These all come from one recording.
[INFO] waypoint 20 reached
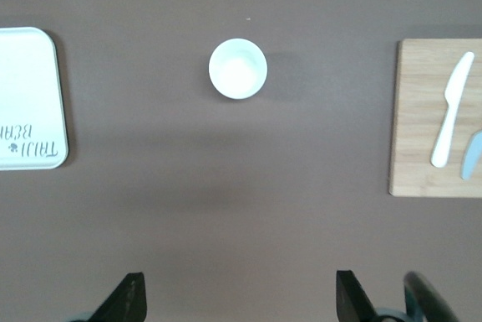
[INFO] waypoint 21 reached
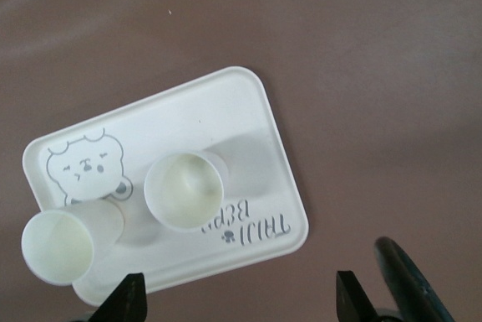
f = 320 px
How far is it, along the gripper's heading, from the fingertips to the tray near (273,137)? 21.4 cm
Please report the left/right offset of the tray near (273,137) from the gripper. 2.6 cm to the right
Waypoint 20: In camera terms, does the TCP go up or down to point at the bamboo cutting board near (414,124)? up
